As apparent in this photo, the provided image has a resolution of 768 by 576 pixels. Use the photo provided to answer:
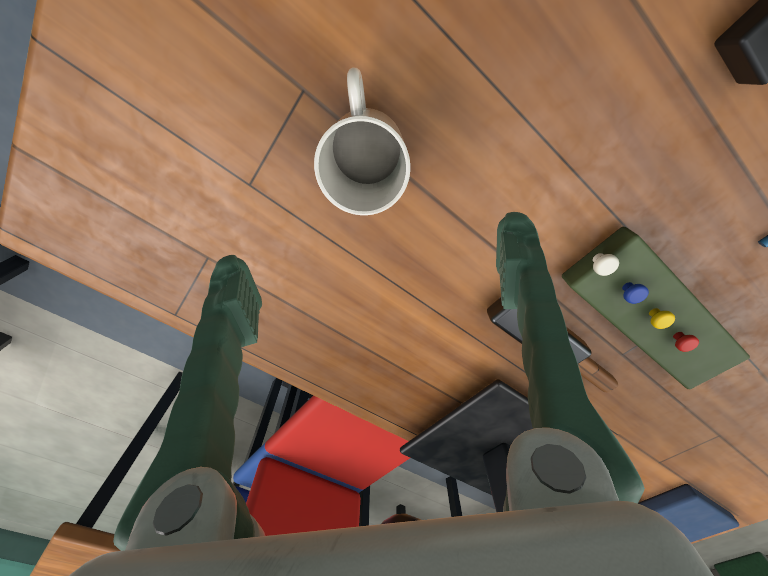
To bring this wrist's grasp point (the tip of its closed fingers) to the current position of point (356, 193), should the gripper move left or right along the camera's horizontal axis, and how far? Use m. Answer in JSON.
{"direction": "left", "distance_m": 0.025}

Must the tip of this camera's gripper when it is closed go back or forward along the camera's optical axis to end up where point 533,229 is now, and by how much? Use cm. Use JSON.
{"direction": "back", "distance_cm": 2.6}

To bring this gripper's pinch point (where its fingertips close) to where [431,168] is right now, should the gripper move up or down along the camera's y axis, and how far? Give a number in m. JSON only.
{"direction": "up", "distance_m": 0.131}

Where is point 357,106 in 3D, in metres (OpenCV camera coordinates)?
(-0.023, -0.160, 0.298)

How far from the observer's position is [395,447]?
1.142 m

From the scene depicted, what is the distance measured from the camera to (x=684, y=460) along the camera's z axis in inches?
29.66

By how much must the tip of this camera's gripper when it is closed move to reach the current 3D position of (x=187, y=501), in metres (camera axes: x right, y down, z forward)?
(-0.035, 0.058, -0.107)

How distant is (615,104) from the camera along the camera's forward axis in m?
0.371

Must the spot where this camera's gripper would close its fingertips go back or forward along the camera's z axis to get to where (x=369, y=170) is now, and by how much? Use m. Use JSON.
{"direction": "forward", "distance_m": 0.228}

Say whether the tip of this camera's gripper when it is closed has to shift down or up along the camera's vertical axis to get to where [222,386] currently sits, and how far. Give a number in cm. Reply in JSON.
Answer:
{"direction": "down", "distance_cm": 4.6}

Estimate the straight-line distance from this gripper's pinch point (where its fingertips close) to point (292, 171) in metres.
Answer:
0.287

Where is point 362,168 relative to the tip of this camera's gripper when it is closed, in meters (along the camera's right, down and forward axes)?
(-0.020, -0.129, 0.227)

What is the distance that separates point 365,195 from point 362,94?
9.9cm

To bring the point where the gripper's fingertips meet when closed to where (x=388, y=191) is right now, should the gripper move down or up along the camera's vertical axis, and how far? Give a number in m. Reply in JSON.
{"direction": "up", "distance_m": 0.090}

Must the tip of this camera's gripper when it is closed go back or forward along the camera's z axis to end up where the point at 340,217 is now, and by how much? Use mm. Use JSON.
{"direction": "forward", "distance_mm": 266}

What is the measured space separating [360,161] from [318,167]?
0.096 metres

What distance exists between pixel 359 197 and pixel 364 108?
0.090 meters

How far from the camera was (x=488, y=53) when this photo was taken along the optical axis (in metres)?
0.346

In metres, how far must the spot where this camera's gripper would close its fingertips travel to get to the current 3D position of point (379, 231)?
0.284

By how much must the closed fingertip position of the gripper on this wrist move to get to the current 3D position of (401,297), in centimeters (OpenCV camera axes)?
(3.2, 2.8, 33.6)
